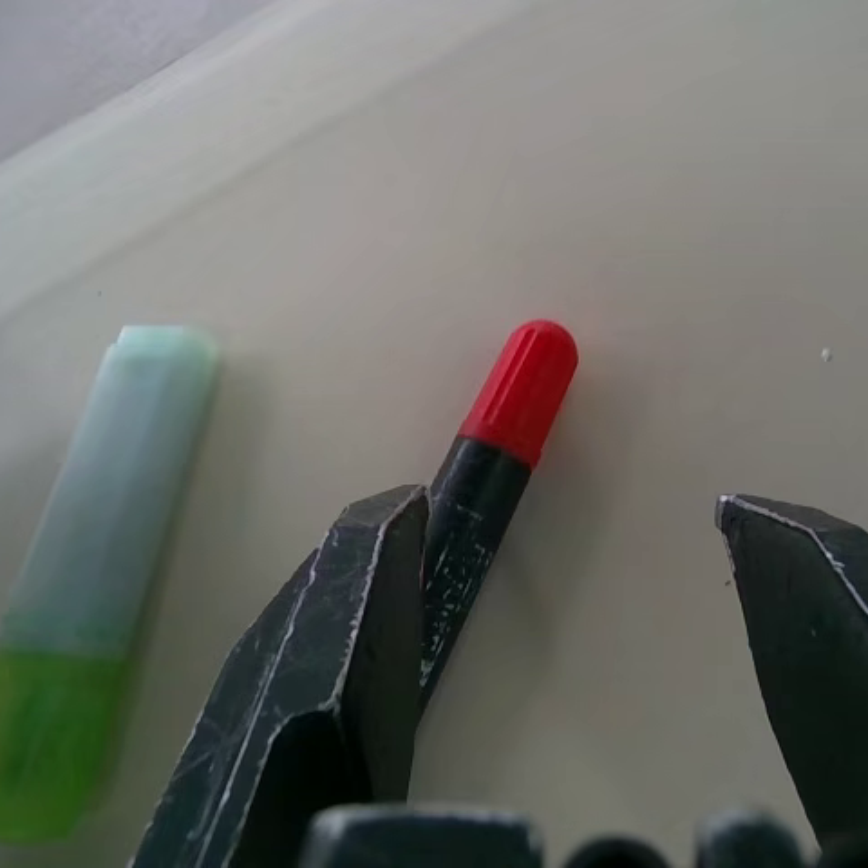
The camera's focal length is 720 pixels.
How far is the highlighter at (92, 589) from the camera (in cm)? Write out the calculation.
Real size: about 2.4 cm
Edges: (24, 563), (144, 610)
Size in the image = sqrt((144 - 24)^2 + (610 - 563)^2) = 129 px
Depth = focal length * real size / size in the image = 720 * 2.4 / 129 = 13.4 cm
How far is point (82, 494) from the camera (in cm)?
13.7
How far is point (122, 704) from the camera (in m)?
0.129
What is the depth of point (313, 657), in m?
0.062
